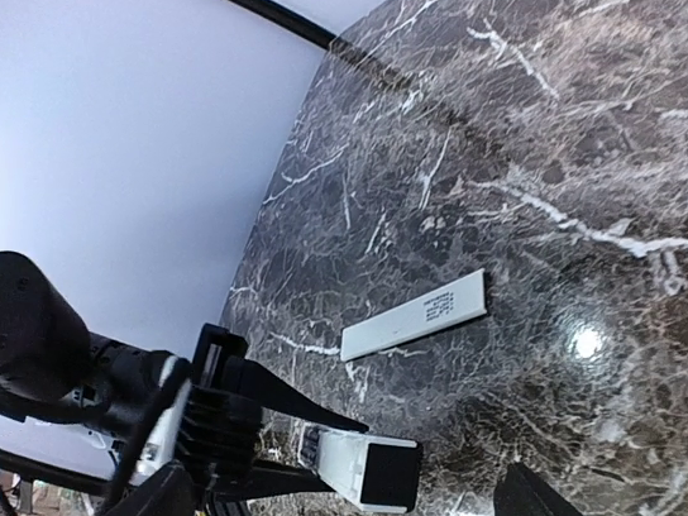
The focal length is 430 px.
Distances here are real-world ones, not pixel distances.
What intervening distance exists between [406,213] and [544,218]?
0.14m

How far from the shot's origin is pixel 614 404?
0.15m

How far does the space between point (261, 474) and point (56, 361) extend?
114 mm

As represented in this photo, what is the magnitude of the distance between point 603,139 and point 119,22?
0.81 meters

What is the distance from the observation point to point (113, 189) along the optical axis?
2.255 feet

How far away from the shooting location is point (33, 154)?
0.61 m

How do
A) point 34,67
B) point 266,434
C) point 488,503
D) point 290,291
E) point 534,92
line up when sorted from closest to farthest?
1. point 488,503
2. point 534,92
3. point 266,434
4. point 290,291
5. point 34,67

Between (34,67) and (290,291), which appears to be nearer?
(290,291)

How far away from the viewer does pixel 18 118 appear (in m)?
0.59

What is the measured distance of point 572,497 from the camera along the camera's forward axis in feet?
0.50

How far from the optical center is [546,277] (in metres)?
0.21

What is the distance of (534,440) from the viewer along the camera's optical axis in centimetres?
18.3

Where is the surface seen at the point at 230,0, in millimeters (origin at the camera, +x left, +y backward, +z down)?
(222, -734, -508)

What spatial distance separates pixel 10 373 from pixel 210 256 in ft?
2.09

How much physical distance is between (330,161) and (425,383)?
0.35 metres

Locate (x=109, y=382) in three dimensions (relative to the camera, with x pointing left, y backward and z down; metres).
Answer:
(0.123, -0.199, 0.065)

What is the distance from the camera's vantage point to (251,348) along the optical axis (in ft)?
1.83

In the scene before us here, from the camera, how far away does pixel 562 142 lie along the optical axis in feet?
0.76

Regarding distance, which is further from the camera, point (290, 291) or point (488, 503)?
point (290, 291)

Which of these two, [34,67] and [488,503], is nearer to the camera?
[488,503]

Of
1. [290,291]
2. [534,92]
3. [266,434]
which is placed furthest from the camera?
[290,291]

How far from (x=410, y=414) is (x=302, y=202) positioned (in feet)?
1.20

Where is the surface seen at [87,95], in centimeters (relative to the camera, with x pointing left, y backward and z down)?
(45.8, -64.9, -29.4)
